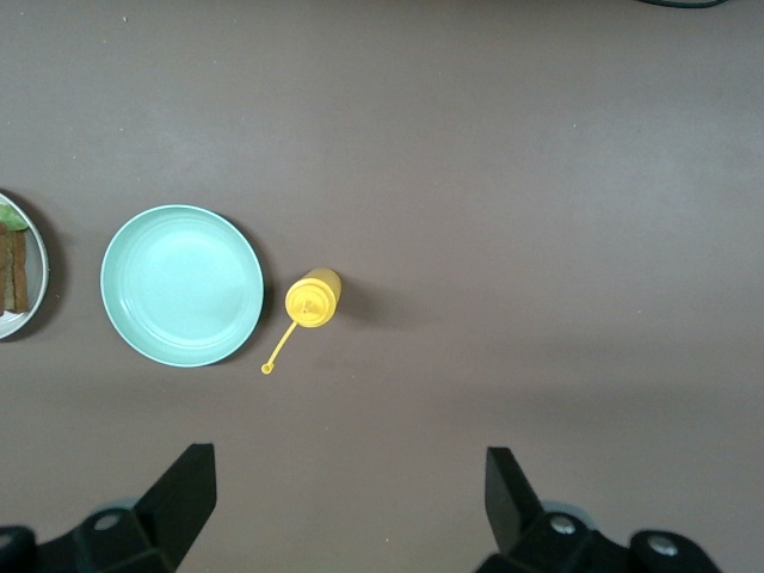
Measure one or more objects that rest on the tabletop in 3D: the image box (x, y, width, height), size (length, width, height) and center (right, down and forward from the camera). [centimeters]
1. yellow squeeze bottle: [261, 267, 80, 108]; [10.0, 4.4, 15.3]; [-7.4, 2.9, 50.7] cm
2. turquoise plate: [100, 205, 164, 161]; [19.3, 19.3, 2.2]; [-24.4, 0.0, 57.3] cm

